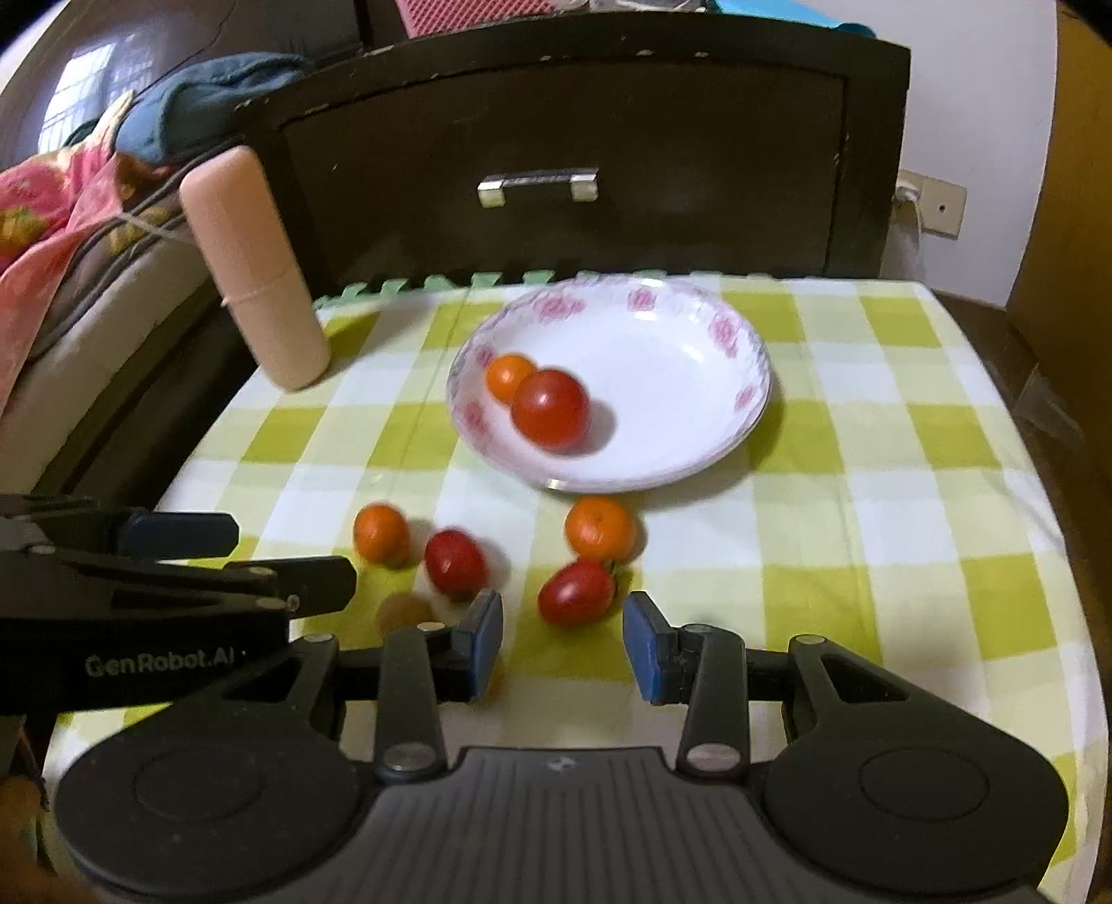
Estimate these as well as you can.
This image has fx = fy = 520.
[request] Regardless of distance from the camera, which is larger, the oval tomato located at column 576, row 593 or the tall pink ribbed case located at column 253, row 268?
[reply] the tall pink ribbed case
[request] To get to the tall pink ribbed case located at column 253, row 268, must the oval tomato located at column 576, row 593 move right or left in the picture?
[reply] left
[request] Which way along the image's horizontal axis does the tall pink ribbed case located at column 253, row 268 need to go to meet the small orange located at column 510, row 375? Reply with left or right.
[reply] right
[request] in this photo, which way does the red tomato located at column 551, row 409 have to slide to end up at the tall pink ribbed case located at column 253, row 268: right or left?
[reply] left
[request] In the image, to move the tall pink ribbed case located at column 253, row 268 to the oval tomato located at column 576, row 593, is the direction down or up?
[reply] down
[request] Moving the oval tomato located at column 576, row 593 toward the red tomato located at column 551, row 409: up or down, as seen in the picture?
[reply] up
